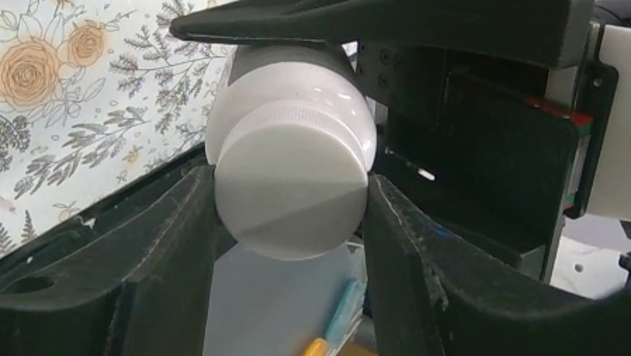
Q1. Does the white bottle have a width larger than 3 cm? Write 1 for yes and 0 for no.
A1. 1

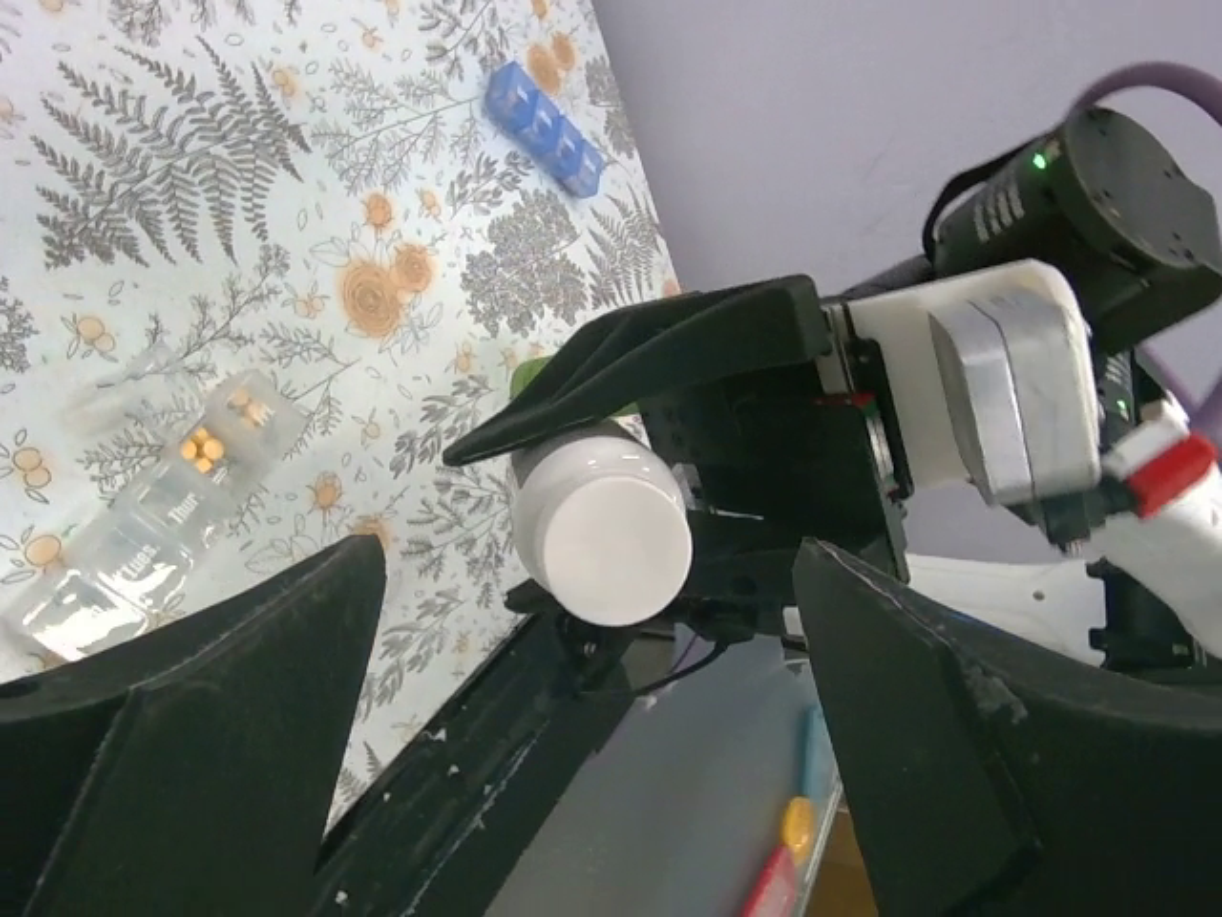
Q2. Does the white round cap have a width larger than 5 cm? Write 1 for yes and 0 for no.
A2. 0

